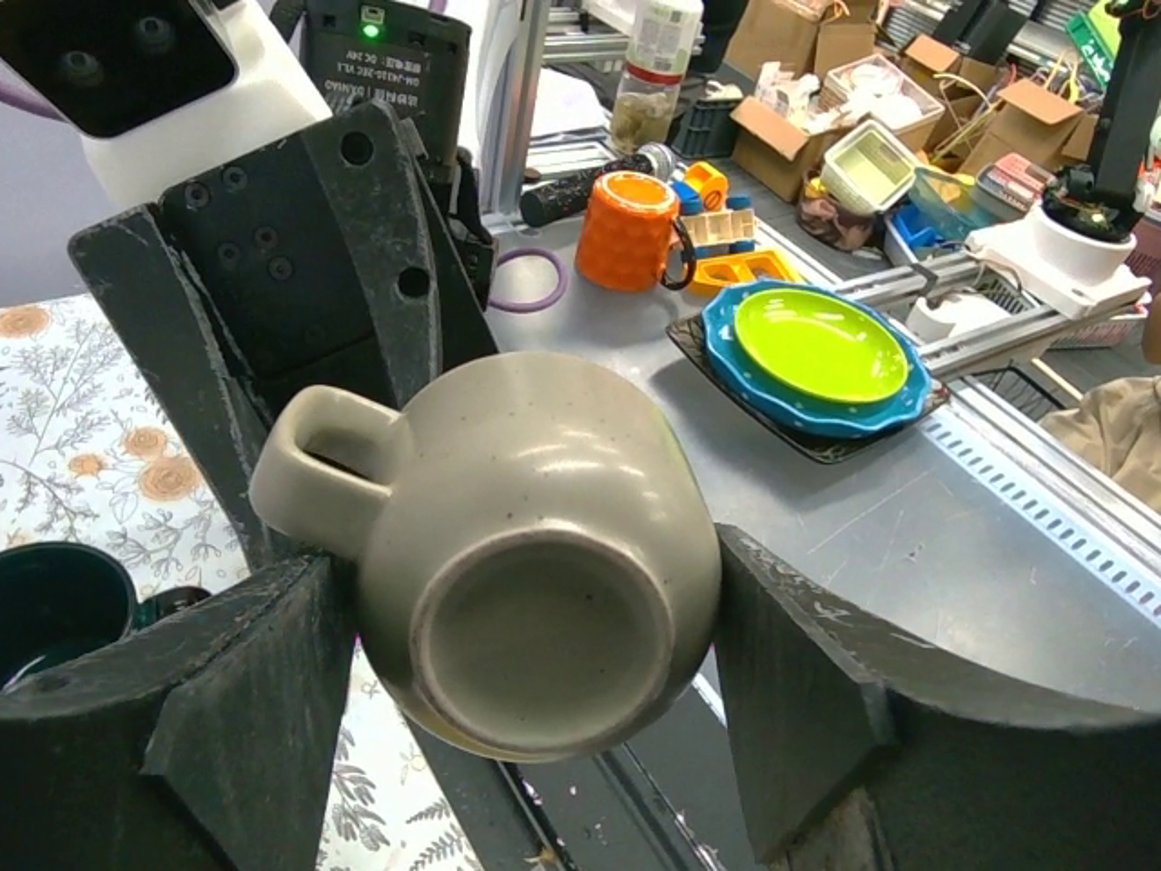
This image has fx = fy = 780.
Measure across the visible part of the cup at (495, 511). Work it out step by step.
Real size ≈ 6.6 cm
Edges: (412, 397), (650, 721)
Size in the image = √((650 - 412)² + (721 - 397)²) = 402 px
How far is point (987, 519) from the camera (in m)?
0.614
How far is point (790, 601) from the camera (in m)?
0.102
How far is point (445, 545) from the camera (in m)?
0.111
